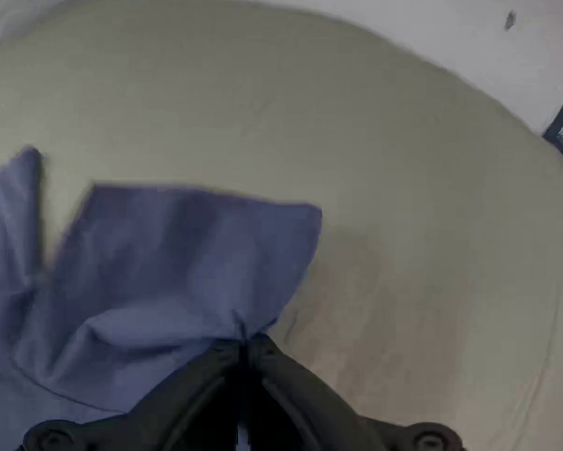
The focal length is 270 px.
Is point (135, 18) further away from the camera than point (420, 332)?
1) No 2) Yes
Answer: 2)
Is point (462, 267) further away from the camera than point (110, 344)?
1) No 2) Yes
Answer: 2)
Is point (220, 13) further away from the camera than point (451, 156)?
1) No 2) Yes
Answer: 2)
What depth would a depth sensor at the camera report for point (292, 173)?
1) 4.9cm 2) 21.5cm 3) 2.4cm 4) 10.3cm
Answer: 2)
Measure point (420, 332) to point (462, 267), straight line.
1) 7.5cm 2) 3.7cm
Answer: 1)
